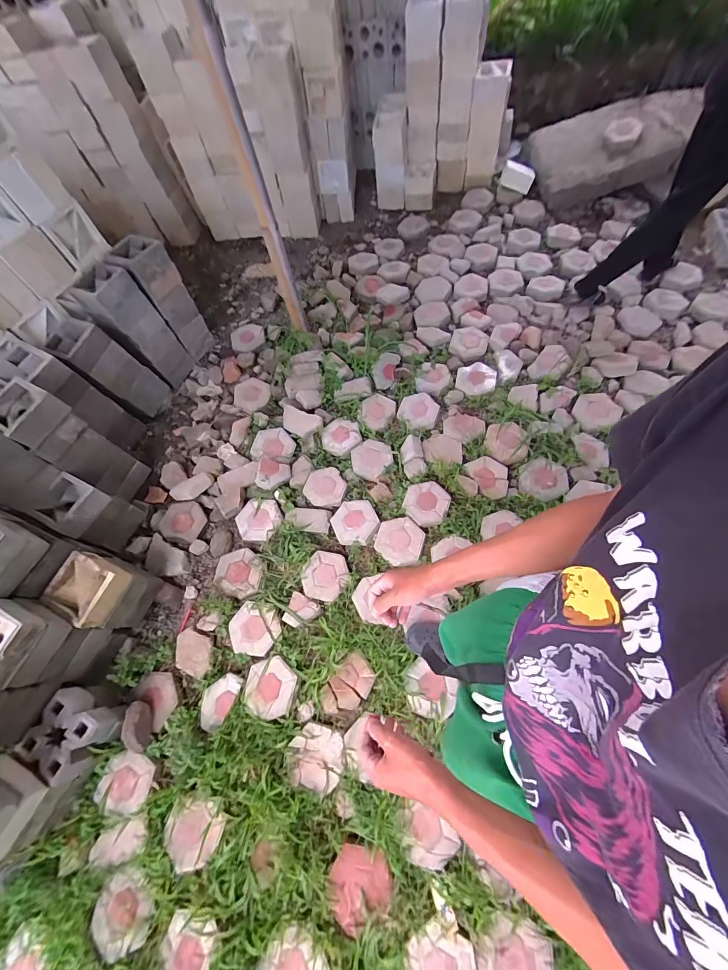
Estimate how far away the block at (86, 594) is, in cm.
129.4
